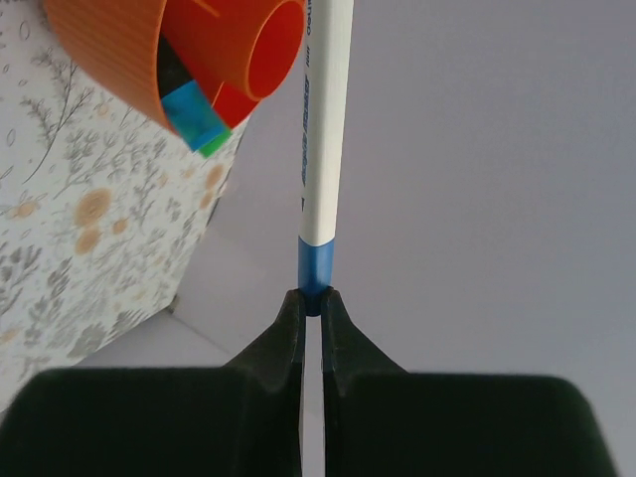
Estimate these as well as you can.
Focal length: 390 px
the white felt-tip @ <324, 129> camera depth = 112 mm
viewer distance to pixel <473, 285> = 549 mm
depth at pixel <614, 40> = 429 mm
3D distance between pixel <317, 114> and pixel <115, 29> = 139 mm
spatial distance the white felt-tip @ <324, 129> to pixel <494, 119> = 450 mm
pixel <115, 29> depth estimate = 185 mm
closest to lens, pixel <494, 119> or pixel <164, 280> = Pixel <494, 119>
